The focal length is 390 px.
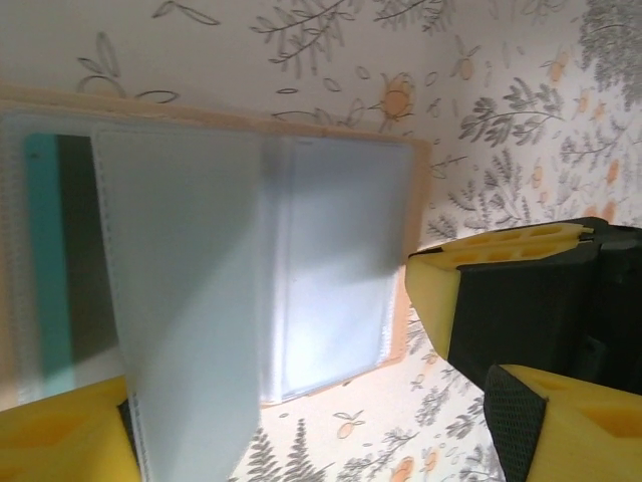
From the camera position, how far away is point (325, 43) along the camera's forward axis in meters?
0.135

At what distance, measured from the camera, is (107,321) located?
106 mm

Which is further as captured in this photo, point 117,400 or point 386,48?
point 386,48

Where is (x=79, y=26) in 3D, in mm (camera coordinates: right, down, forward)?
(-59, -52, 94)

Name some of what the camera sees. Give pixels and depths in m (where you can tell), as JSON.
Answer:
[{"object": "loose clear sleeve page", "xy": [186, 301]}, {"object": "teal card", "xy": [47, 261], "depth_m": 0.096}]

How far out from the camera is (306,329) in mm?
149

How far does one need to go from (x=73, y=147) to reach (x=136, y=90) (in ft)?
0.074

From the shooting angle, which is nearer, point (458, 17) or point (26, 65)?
point (26, 65)

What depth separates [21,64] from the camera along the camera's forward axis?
0.089 meters

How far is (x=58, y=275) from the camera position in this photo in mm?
97

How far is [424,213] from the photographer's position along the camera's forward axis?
0.607ft

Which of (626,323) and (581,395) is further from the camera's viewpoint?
(626,323)

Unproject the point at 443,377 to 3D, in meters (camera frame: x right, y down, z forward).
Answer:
(0.069, 0.079, 0.226)

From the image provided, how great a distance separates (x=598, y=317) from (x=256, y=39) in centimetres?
13.0

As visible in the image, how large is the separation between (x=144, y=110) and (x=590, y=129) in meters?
0.297

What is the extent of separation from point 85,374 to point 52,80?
2.99 inches

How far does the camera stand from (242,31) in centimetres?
11.7

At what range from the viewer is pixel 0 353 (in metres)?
0.095
